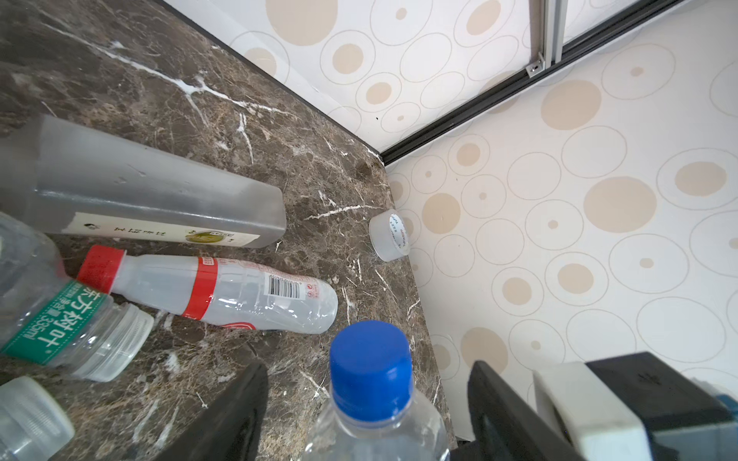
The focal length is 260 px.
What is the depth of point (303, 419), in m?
0.280
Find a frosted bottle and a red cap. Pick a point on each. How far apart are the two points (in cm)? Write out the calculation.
Frosted bottle: pixel (83, 183), depth ≈ 15.4 cm
Red cap: pixel (103, 260), depth ≈ 16.8 cm
Difference in the image plane ≈ 4.5 cm
Depth difference = 16.8 − 15.4 = 1.4 cm
Total distance = √(difference in the image plane² + depth difference²) = √(4.5² + 1.4²) = 4.7 cm
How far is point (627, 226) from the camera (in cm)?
50.0
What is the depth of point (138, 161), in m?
0.180
